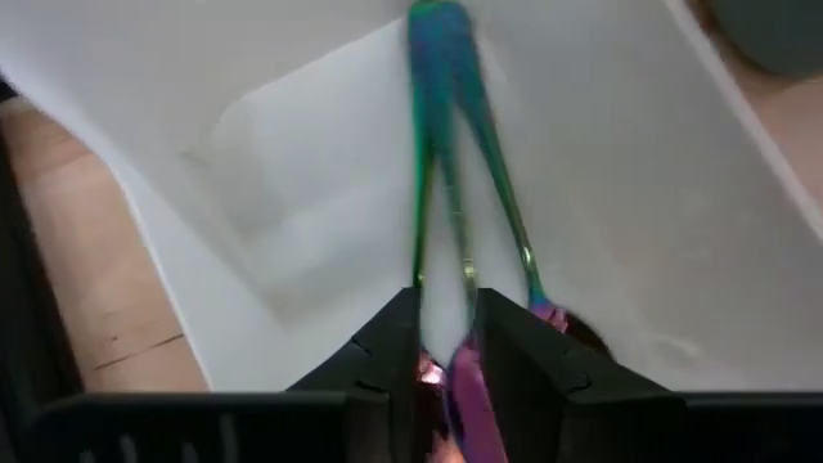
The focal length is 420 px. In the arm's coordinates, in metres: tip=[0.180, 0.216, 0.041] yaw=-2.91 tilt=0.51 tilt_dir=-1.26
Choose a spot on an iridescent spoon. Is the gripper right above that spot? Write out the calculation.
Iridescent spoon: at (452, 176)
Going straight down, the gripper lands at: (446, 305)
Offset right in the picture ≈ 0.003 m
Offset up in the picture ≈ 0.052 m
Picture right, in the arm's axes = (cos(yaw), sin(yaw)) = (cos(-2.91), sin(-2.91)) = (-0.973, -0.230)
Picture up, in the arm's axes = (-sin(yaw), cos(yaw)) = (0.230, -0.973)
Move = offset right × picture right + offset up × picture up = 0.003 × (-0.973, -0.230) + 0.052 × (0.230, -0.973) = (0.009, -0.051) m
Goal = tip + move = (0.180, 0.216) + (0.009, -0.051) = (0.189, 0.165) m
Length of the move = √(0.009² + (-0.051)²) = 0.052 m
Lined up (within 0.02 m)? 0.052 ≥ 0.02, so no
